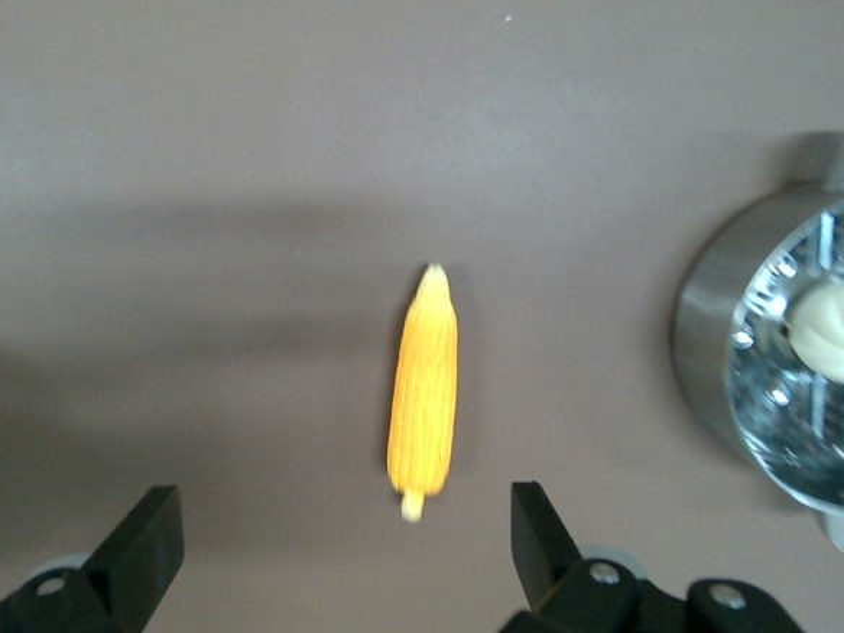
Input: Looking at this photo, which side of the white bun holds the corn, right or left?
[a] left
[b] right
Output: a
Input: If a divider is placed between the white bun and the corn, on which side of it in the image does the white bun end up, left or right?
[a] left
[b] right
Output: b
